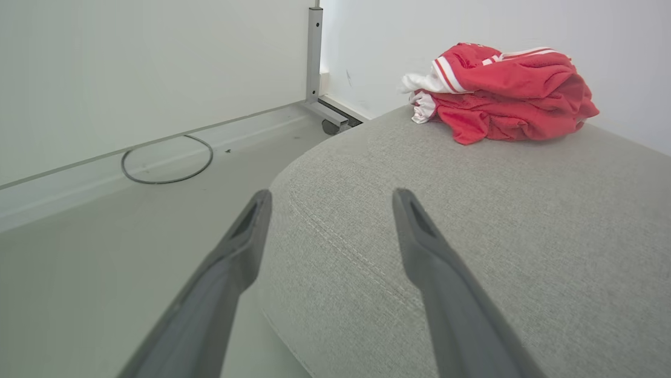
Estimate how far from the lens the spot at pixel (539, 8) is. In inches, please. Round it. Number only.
24

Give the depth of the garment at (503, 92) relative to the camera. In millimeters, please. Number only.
336

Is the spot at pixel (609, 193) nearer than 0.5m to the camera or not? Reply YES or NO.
YES

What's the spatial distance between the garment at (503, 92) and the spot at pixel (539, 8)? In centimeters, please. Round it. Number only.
47

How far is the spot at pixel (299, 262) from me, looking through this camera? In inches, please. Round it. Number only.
11

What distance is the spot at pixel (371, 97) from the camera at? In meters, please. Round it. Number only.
1.01

